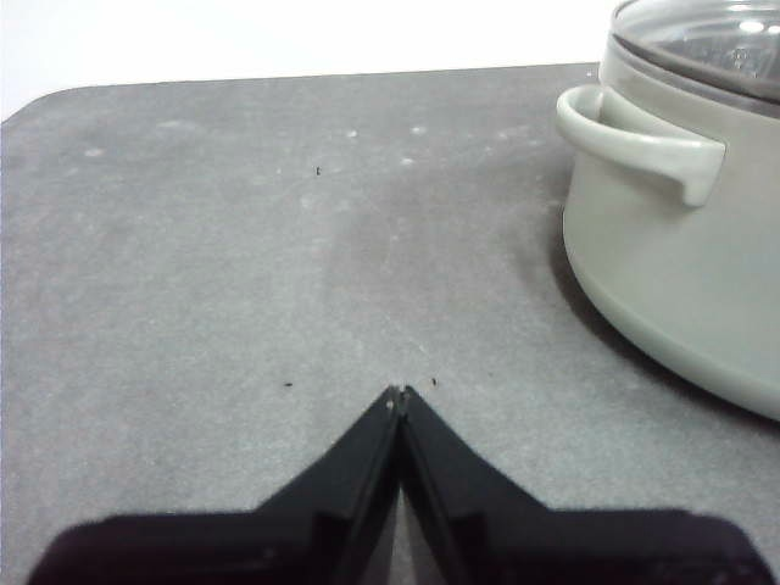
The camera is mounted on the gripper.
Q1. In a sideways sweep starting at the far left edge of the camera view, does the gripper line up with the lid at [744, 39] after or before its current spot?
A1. after

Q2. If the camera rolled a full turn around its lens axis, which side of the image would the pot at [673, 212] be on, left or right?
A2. right

